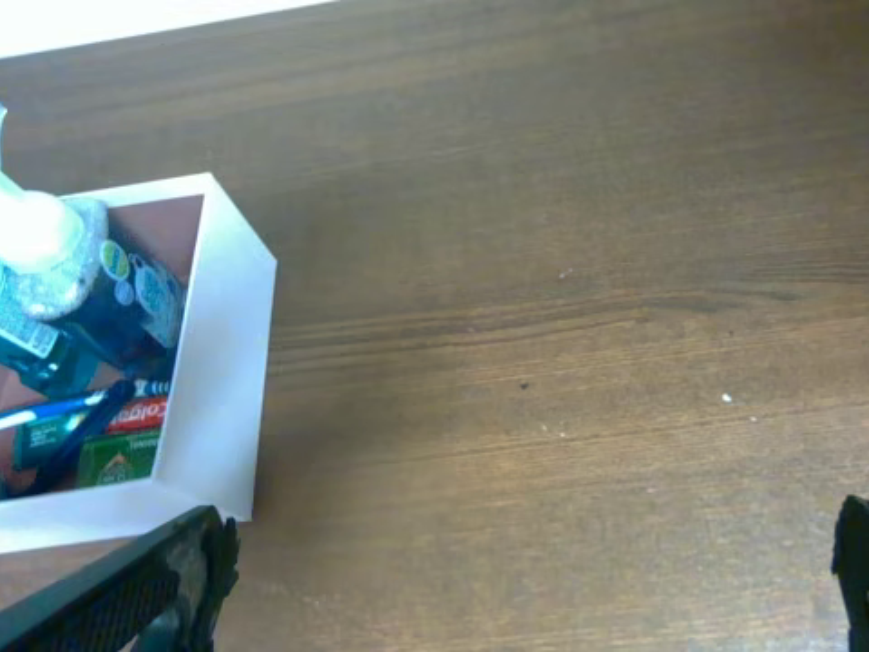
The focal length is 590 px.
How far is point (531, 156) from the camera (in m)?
0.466
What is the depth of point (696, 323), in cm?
37.9
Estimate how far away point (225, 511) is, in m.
0.321
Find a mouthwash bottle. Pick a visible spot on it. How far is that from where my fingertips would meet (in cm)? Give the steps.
Where the fingertips would meet: pixel (507, 540), depth ≈ 9.5 cm
Mouthwash bottle: pixel (93, 288), depth ≈ 32.3 cm
Forward = object depth − fingertip depth = 32.3 − 9.5 = 22.8 cm
Right of the fingertips ≈ -23.0 cm
Down from the fingertips ≈ -5.4 cm
Distance = √(forward² + right² + down²) = √(22.8² + (-23.0)² + (-5.4)²) = 32.8 cm
